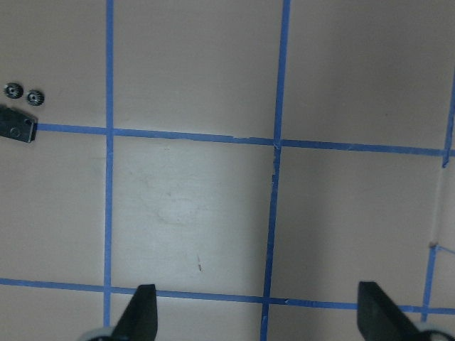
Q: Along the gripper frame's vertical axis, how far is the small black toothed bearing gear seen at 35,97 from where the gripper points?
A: Up by 0.127 metres.
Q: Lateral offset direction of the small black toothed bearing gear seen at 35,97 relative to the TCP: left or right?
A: Left.
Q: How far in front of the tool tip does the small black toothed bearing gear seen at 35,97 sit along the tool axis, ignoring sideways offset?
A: 0.316 metres.
